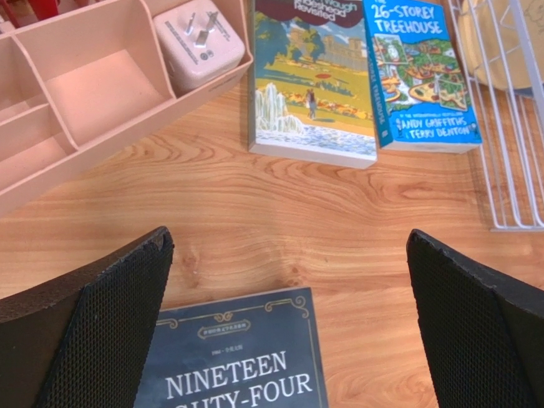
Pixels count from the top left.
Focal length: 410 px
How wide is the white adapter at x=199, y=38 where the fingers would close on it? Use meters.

0.059 meters

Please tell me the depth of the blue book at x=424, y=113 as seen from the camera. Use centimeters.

45.6 centimeters

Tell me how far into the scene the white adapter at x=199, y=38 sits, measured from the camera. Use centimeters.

30.5 centimeters

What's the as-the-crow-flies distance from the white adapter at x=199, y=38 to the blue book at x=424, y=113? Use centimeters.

26.8 centimeters

